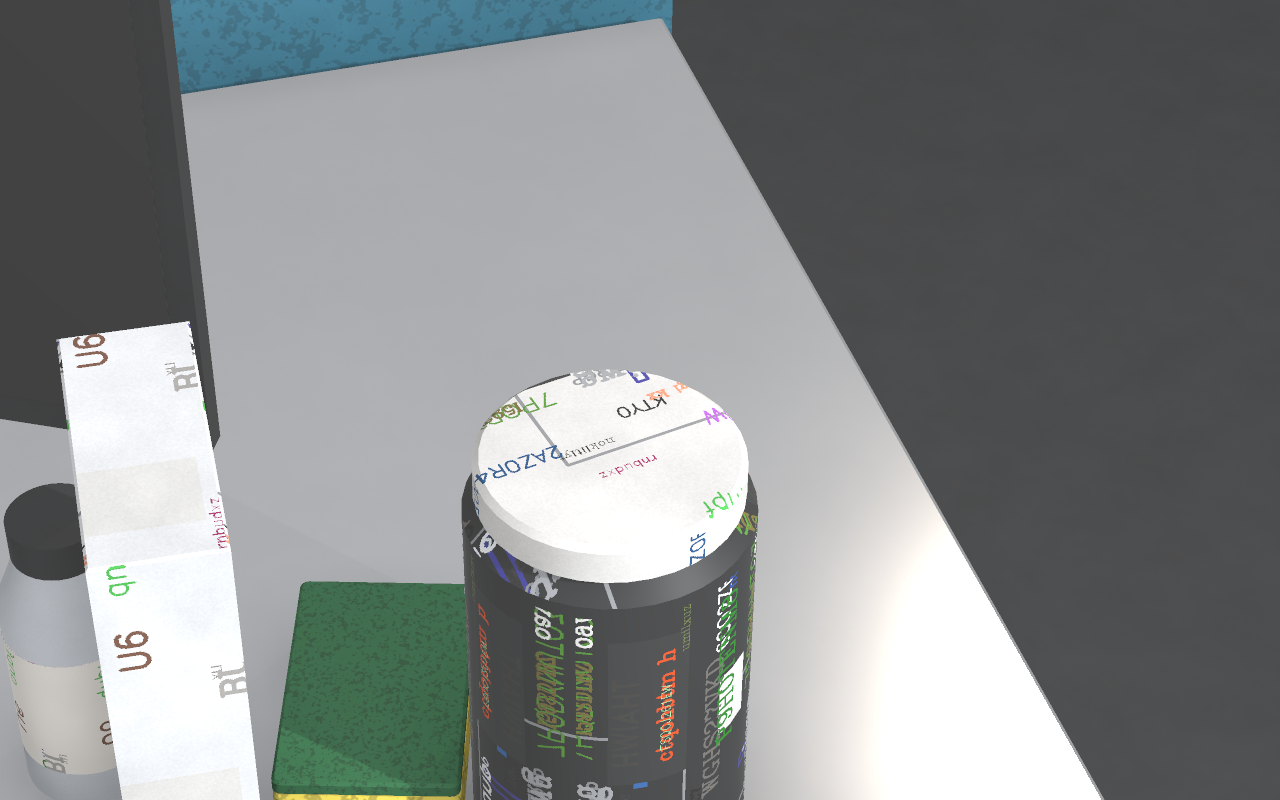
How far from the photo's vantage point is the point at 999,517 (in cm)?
237.2

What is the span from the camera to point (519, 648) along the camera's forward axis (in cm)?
82.4

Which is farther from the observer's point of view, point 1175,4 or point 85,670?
point 1175,4

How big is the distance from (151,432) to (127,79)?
11.7cm

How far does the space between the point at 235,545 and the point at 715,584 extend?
260 mm

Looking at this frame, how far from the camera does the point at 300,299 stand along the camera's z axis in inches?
44.12

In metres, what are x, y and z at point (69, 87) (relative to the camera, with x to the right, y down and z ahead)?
(-0.165, -0.091, 0.819)

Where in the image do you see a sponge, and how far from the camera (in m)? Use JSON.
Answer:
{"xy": [375, 694], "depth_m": 0.922}

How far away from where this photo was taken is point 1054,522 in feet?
7.768

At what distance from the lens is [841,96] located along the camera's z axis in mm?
2842

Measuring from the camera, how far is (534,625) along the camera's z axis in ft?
2.670

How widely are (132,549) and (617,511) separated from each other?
0.485ft

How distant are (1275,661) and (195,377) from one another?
1616 millimetres

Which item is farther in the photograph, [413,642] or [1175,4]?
[1175,4]

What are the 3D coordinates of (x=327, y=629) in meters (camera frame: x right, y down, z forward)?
(-0.104, 0.077, 0.944)

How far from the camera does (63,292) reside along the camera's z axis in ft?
2.860

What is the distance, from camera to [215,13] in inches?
48.39

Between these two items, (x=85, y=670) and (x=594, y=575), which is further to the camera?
(x=85, y=670)
